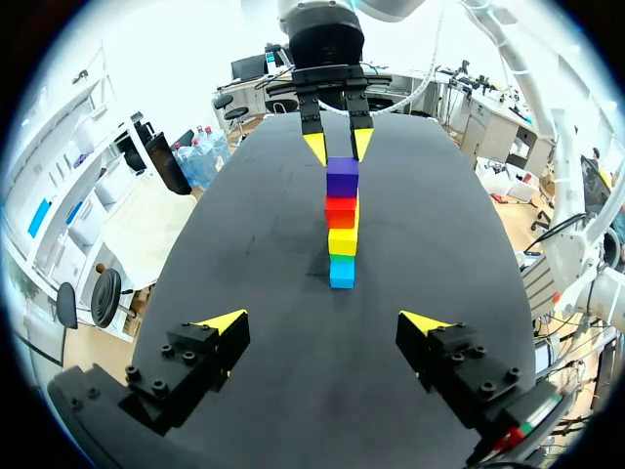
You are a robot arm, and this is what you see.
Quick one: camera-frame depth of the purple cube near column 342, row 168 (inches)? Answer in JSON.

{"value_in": 7.4}

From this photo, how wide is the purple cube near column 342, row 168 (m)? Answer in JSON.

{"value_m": 0.028}

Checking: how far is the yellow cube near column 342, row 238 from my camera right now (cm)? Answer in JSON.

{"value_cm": 21.3}

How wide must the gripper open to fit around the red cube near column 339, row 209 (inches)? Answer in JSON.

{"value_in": 1.1}

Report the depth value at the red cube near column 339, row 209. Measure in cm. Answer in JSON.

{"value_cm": 19.6}

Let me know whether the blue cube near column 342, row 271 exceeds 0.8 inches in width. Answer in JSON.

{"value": true}

